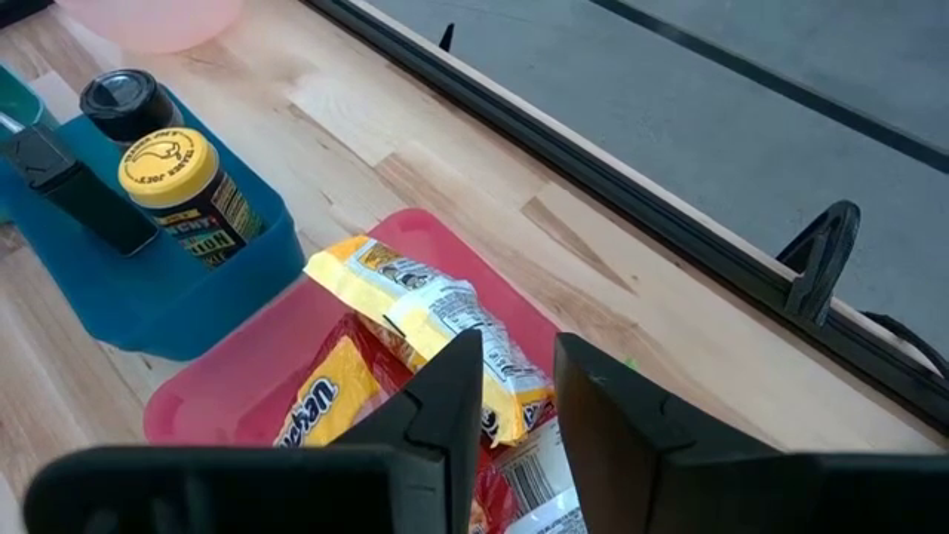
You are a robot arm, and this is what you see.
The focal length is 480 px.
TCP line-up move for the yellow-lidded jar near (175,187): 6.7 inches left, 0.3 inches up
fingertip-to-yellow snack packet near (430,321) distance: 3.7 inches
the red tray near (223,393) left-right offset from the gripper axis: 6.2 inches left
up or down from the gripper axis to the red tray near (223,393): down
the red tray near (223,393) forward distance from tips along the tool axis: 5.4 inches
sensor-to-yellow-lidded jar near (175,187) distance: 10.0 inches
